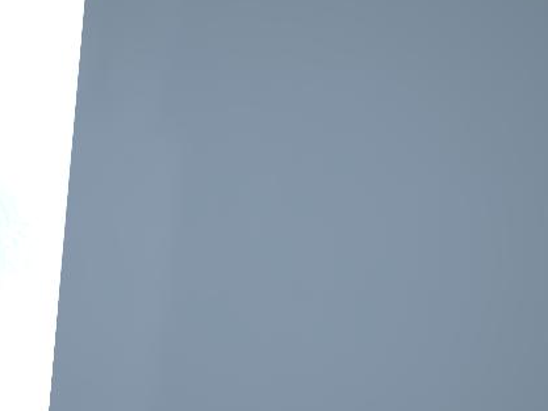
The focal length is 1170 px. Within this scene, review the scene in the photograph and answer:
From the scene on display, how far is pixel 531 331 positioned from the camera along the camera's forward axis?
504mm

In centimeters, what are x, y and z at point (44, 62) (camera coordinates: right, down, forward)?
(-146, -91, 750)

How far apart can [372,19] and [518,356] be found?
204 millimetres

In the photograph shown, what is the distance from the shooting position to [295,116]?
660 mm

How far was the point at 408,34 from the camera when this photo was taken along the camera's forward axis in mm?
592

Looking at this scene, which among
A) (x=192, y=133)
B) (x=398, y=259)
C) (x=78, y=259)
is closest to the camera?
(x=398, y=259)

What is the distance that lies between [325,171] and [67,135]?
23.3 feet

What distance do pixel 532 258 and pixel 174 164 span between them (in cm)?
31

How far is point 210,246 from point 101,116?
18 centimetres

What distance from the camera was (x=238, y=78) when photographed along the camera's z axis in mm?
710

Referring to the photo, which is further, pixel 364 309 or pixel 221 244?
pixel 221 244

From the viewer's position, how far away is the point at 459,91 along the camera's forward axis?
56 centimetres

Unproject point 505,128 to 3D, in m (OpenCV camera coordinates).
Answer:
(0.11, -0.03, 0.53)

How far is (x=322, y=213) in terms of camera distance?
629mm

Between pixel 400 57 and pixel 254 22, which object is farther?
pixel 254 22

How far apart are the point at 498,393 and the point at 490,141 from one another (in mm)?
116

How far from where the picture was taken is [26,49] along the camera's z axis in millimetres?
7437

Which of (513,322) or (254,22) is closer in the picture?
(513,322)

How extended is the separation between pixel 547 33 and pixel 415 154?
3.6 inches

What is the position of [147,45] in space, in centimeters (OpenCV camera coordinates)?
(-9, -11, 80)

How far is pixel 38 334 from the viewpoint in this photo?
6.24 m

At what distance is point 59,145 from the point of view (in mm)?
7554

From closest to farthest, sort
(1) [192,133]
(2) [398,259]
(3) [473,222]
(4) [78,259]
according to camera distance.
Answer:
1. (3) [473,222]
2. (2) [398,259]
3. (1) [192,133]
4. (4) [78,259]
